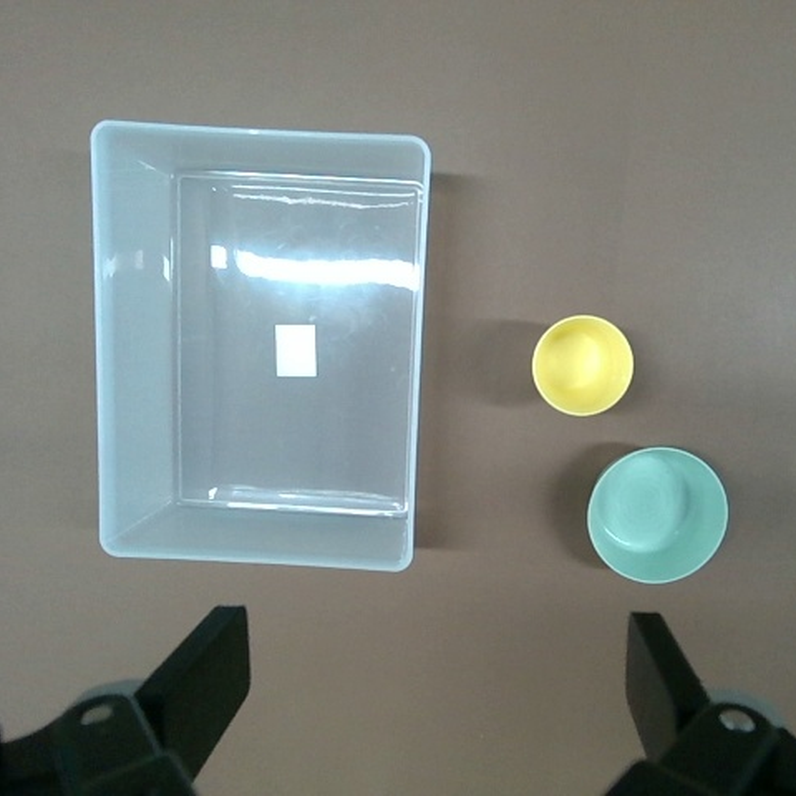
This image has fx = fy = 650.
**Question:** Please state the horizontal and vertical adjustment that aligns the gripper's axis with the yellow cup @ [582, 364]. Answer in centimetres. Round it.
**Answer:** Right 10 centimetres / up 6 centimetres

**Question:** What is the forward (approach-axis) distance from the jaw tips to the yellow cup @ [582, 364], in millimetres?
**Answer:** 409 millimetres

